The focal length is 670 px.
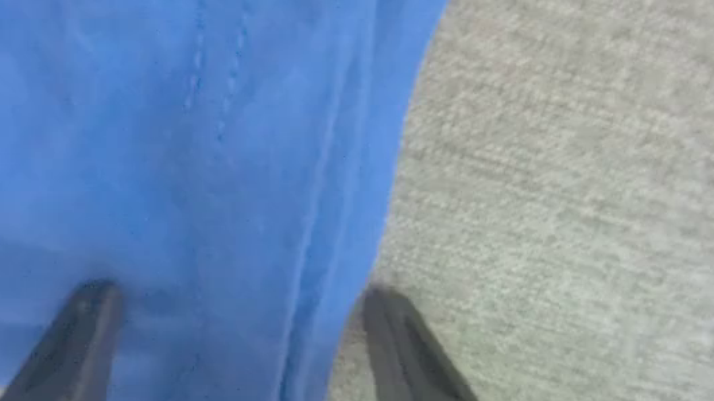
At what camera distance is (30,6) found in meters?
0.081

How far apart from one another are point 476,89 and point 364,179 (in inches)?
0.70

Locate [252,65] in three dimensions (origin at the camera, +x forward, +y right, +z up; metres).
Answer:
(0.086, -0.013, 0.018)

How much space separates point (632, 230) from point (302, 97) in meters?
0.048

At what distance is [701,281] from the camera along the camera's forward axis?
10.1 centimetres

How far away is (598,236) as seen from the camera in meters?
0.097

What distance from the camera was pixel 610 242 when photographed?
0.320 ft

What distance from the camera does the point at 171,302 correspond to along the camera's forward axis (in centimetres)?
9.5

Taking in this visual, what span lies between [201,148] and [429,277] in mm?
36

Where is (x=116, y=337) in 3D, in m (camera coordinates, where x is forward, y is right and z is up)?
(0.091, -0.034, -0.020)

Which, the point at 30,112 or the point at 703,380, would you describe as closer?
the point at 30,112

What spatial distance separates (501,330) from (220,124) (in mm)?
49

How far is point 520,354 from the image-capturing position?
0.101 metres

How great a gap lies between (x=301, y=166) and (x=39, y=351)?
0.042 m

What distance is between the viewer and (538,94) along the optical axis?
92 mm

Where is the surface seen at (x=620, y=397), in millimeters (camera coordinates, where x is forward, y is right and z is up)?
(104, 38, -29)

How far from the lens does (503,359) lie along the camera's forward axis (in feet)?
0.333

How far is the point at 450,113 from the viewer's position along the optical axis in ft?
0.298
